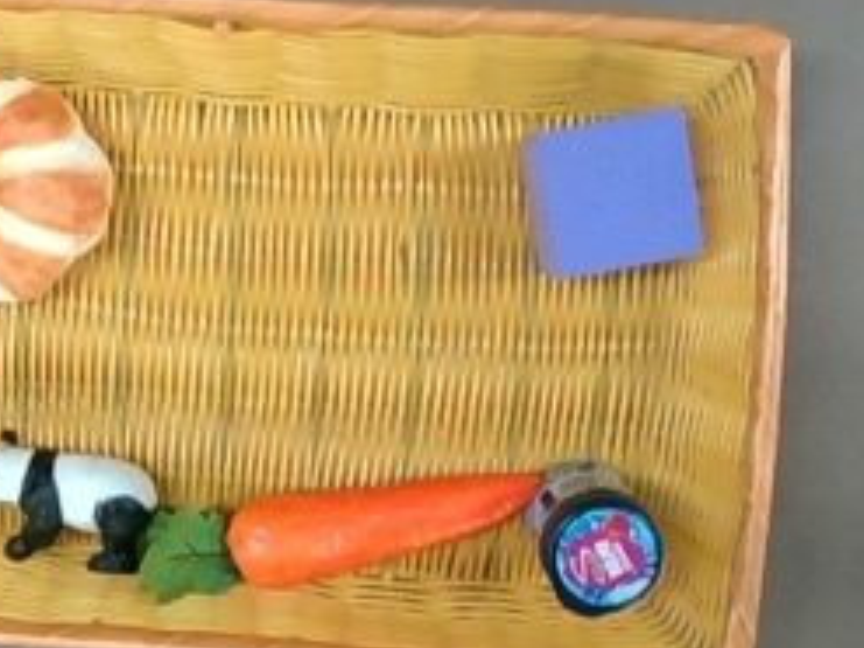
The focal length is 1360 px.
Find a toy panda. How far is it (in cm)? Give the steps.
Pixel: (61, 488)
Edge pixels: (46, 545), (69, 453)
Apparent size = √((69 - 46)² + (545 - 453)²) = 95 px
True size ≈ 4.4 cm
Distance from the camera = focal length · true size / apparent size = 1360 · 4.4 / 95 = 63.0 cm
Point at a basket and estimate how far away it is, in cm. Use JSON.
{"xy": [309, 302], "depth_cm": 62.6}
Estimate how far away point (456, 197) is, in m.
0.617
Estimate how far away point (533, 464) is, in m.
0.628
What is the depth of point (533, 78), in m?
0.581
